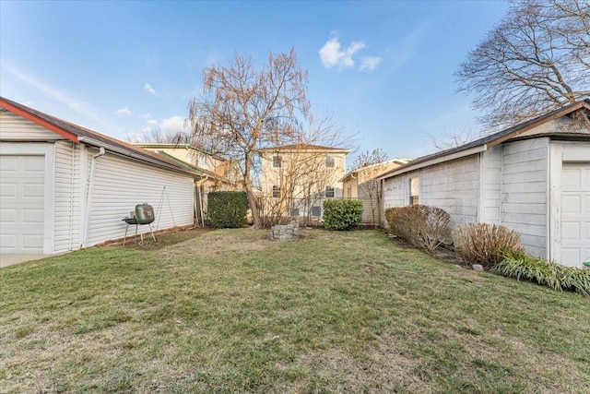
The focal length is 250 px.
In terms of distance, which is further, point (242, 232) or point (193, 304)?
point (242, 232)

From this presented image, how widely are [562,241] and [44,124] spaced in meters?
11.3

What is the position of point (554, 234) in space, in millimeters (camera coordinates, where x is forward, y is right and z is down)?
(4746, 4992, 727)

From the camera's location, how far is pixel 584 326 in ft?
8.80

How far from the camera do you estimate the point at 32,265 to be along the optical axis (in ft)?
15.2

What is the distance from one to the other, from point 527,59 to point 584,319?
14539 mm

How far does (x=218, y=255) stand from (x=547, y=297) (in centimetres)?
588

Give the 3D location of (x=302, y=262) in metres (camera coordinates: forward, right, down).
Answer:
(5.30, 0.17, 1.41)

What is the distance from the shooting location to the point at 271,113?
11.1 m

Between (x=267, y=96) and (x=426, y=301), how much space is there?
10.1m

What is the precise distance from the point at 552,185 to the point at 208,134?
10872mm

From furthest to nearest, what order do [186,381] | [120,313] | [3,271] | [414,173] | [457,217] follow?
1. [414,173]
2. [457,217]
3. [3,271]
4. [120,313]
5. [186,381]

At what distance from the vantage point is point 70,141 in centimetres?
595

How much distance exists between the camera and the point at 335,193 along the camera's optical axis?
1886 centimetres

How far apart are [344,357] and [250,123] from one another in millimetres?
10312

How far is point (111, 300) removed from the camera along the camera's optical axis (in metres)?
3.20

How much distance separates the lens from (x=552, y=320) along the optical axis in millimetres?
2795

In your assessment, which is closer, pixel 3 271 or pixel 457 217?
pixel 3 271

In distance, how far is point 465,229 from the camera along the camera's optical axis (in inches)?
214

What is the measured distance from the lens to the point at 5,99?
5613mm

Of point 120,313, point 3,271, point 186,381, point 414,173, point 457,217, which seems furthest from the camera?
point 414,173

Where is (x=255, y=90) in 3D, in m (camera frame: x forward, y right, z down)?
(10.77, -1.71, -4.63)

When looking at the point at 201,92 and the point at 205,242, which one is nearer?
the point at 205,242
